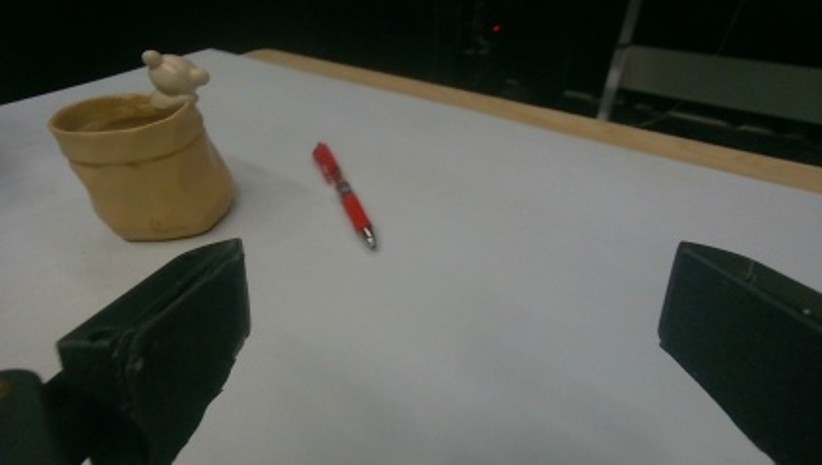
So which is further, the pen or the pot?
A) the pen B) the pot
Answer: A) the pen
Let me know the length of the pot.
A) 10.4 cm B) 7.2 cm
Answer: A) 10.4 cm
